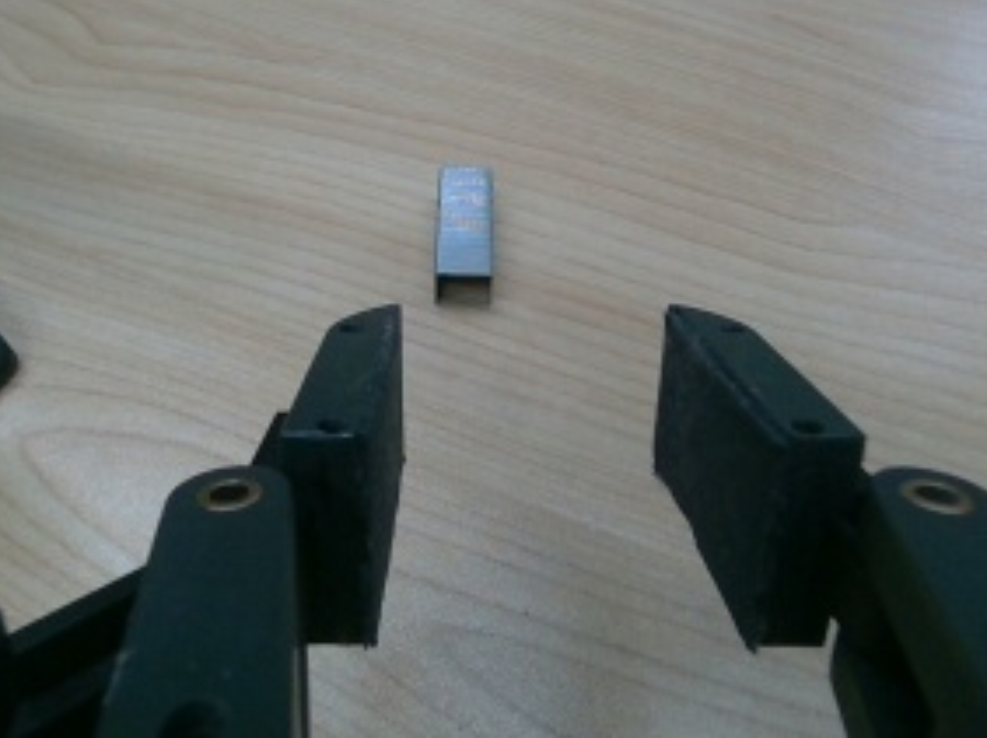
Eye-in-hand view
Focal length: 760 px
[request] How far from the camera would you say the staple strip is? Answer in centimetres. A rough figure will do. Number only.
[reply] 17
